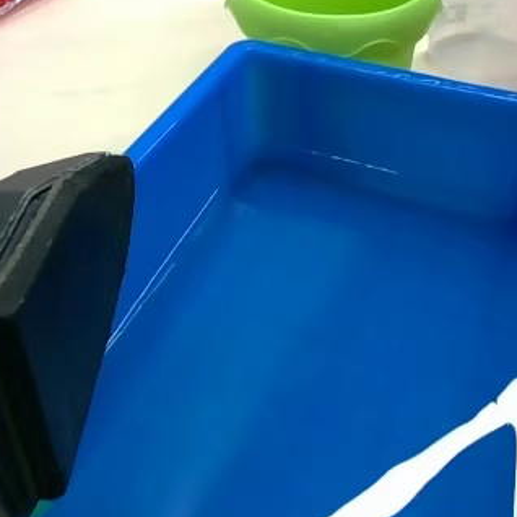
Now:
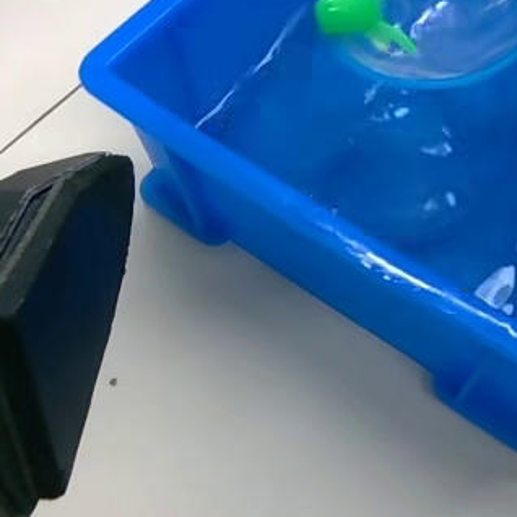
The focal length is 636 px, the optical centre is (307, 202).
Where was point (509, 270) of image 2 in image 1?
out of view
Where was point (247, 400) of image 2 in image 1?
out of view
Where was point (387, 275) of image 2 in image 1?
out of view
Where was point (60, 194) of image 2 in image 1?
on the gripper
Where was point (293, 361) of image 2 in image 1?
out of view
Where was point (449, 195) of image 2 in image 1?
out of view
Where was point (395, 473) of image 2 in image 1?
out of view
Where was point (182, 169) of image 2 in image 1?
out of view
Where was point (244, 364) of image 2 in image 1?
out of view
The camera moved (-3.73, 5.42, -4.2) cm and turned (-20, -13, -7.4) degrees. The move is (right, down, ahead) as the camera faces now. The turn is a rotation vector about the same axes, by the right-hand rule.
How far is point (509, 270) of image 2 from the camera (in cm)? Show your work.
Same point in image 1: out of view, so can't triangulate
Depth by eye ≈ 24.0 cm
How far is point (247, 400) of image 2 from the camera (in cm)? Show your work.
Same point in image 1: out of view, so can't triangulate
Depth by eye ≈ 22.7 cm
